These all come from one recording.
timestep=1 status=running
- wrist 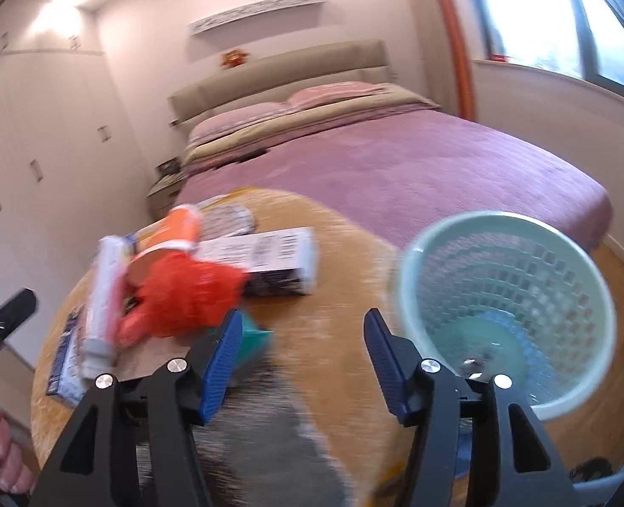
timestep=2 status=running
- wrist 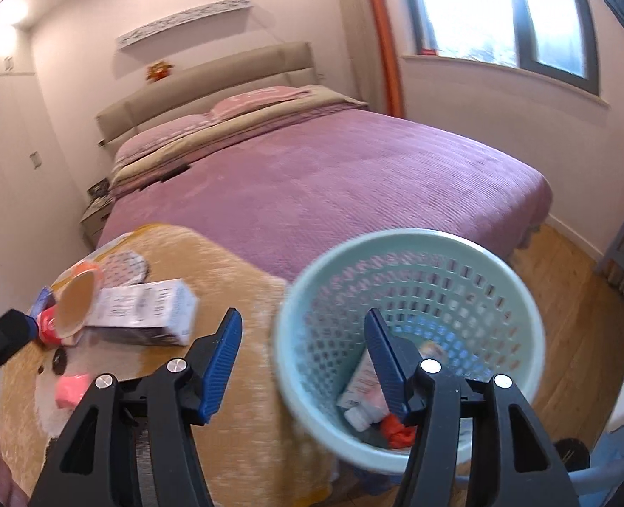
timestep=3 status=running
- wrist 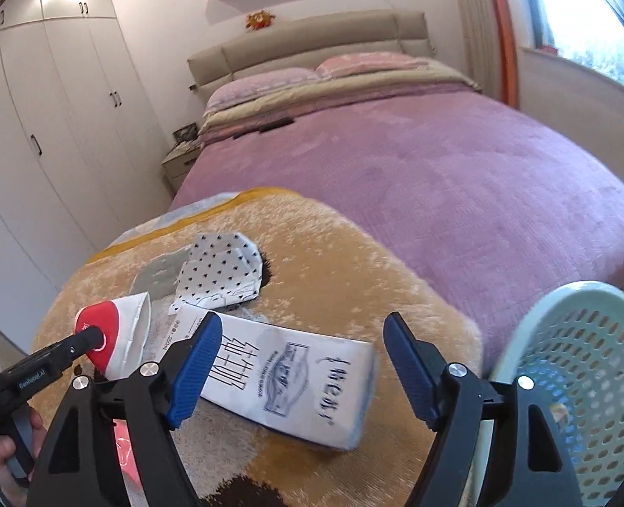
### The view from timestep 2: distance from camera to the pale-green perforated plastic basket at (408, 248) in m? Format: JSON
{"result_m": 0.316}

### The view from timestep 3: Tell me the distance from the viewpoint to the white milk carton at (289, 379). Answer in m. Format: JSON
{"result_m": 0.117}

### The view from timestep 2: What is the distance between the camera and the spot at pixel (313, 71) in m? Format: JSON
{"result_m": 1.953}

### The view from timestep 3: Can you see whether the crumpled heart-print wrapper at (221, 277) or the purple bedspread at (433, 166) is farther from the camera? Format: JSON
{"result": "purple bedspread"}

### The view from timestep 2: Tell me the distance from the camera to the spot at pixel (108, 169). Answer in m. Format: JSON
{"result_m": 1.708}

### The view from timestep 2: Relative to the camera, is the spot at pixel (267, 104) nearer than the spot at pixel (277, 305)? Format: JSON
{"result": false}

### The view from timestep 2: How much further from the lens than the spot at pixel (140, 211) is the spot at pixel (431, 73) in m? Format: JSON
{"result_m": 0.505}

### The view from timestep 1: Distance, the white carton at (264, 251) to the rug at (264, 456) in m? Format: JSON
{"result_m": 0.176}

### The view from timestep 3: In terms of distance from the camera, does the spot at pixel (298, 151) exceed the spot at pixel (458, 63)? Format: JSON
{"result": false}

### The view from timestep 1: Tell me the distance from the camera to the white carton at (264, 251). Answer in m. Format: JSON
{"result_m": 0.242}

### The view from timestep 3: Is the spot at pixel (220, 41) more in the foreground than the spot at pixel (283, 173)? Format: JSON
{"result": false}

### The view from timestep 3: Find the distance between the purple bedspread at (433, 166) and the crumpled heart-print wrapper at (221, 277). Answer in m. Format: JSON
{"result_m": 0.640}

